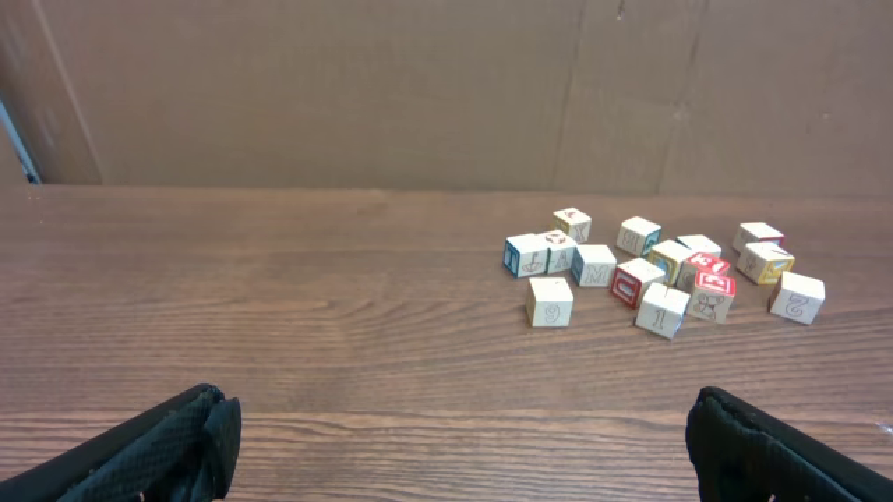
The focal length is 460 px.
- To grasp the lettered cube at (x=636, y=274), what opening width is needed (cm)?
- 3.9 centimetres
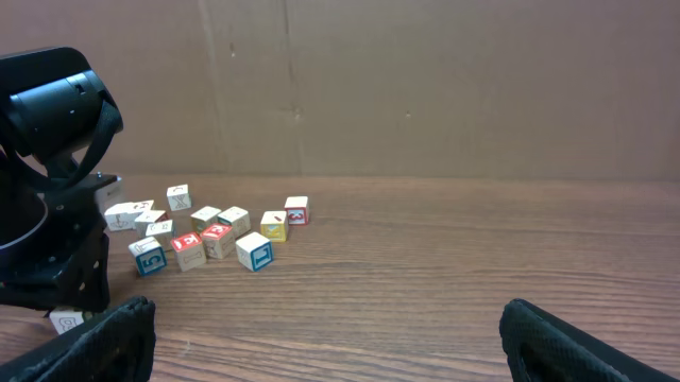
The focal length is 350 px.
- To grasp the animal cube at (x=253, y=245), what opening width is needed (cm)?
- 4.0 centimetres
